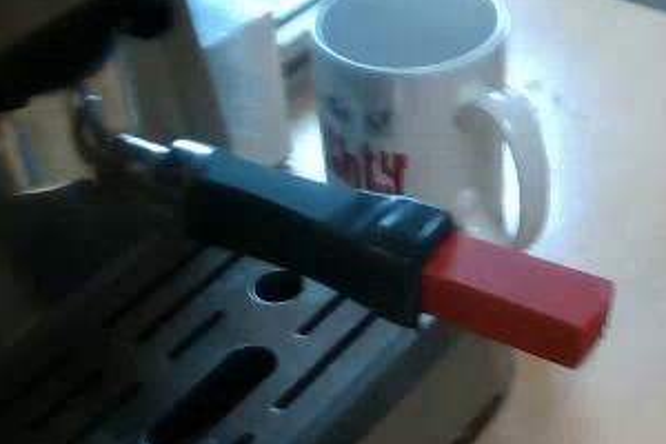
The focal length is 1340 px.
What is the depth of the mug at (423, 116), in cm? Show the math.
Actual size ≈ 8.9 cm
Edge pixels: (323, 131), (530, 102)
Apparent size = √((530 − 323)² + (131 − 102)²) = 209 px
Distance = focal length × actual size / apparent size = 1340 × 8.9 / 209 = 57.1 cm
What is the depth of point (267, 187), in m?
0.356
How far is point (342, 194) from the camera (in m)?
0.355
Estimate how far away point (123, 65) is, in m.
0.377
